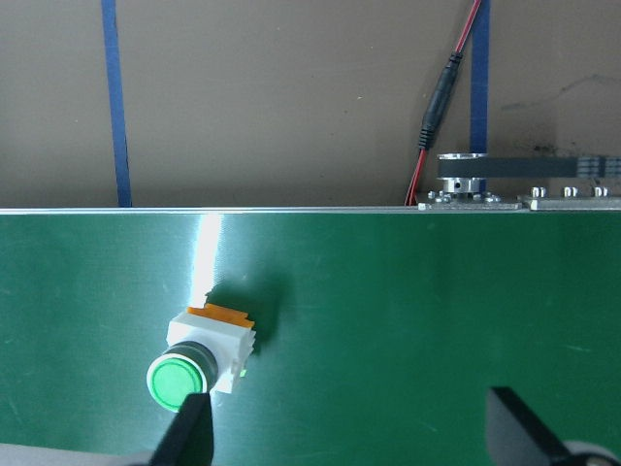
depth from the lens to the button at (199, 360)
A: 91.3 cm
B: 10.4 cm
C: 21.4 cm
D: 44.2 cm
C
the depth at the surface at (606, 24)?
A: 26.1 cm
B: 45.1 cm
A
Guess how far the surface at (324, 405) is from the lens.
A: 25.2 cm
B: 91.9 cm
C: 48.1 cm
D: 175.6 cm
A
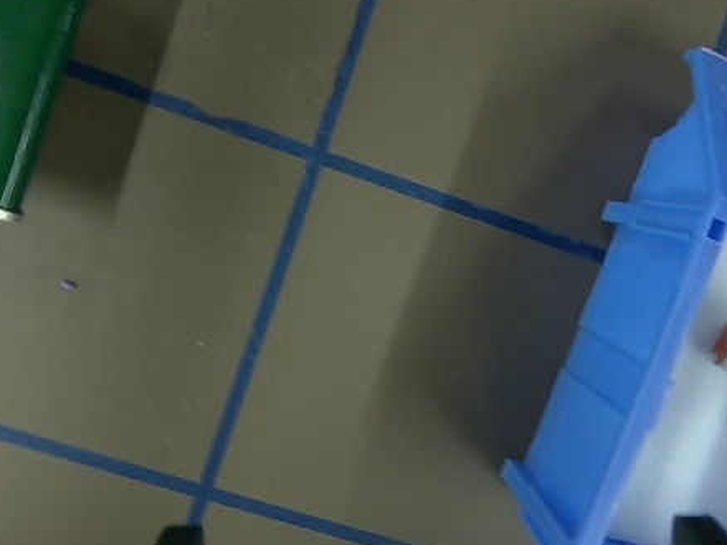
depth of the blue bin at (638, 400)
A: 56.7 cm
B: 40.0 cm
B
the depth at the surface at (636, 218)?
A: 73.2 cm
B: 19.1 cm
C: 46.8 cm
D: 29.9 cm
C
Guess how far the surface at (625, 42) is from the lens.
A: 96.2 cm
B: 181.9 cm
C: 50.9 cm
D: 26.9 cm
C
